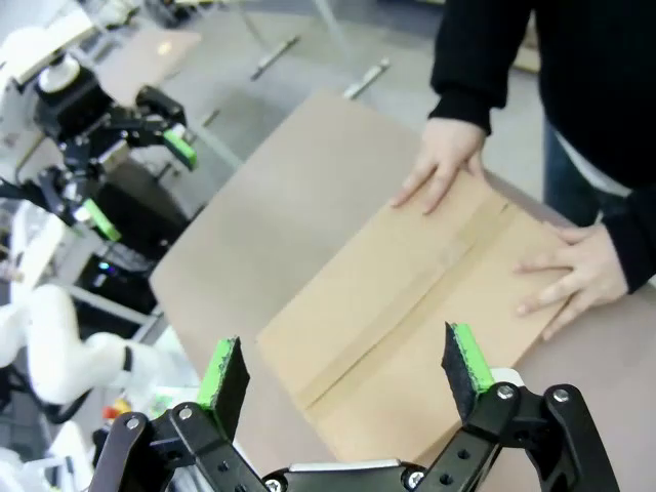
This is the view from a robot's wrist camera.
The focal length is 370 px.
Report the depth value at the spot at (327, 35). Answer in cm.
237.3 cm
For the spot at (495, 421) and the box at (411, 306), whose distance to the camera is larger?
the box at (411, 306)
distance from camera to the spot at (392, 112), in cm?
188.3 cm
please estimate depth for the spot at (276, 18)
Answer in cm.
285.1 cm
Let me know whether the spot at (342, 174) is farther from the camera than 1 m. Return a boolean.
false
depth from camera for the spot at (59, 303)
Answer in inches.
22.8 in
